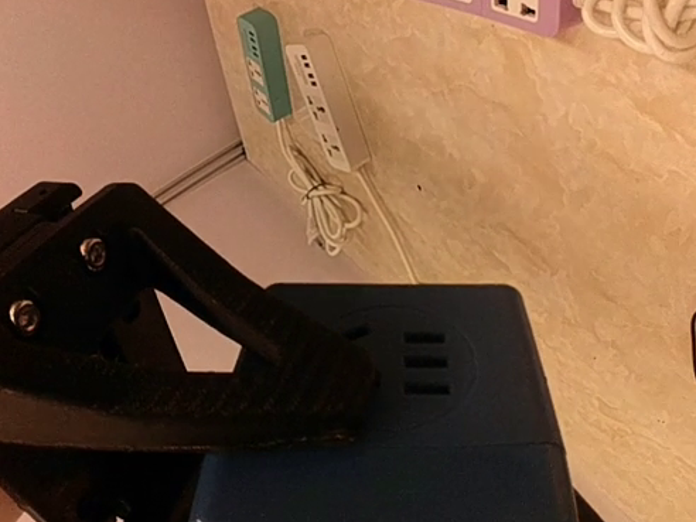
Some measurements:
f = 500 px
Q1. Which is the more distant of the spot at pixel 451,331 and the spot at pixel 597,476? Answer in a sentence.
A1. Between the spot at pixel 597,476 and the spot at pixel 451,331, the one that lies farther from the camera is the spot at pixel 597,476.

Q2. between the spot at pixel 659,391 and the spot at pixel 511,409 which is further from camera
Answer in a sentence.
A2. Between the spot at pixel 659,391 and the spot at pixel 511,409, the more distant from the lens is the spot at pixel 659,391.

Q3. What is the distance between the spot at pixel 29,96 and the spot at pixel 451,331, measured point to point? Answer in a sentence.
A3. As the crow flies, the spot at pixel 29,96 to the spot at pixel 451,331 is 827 millimeters.

Q4. Estimate the distance from the camera to the spot at pixel 29,96. Answer in a sentence.
A4. The z-distance from the camera to the spot at pixel 29,96 is 662 millimeters.

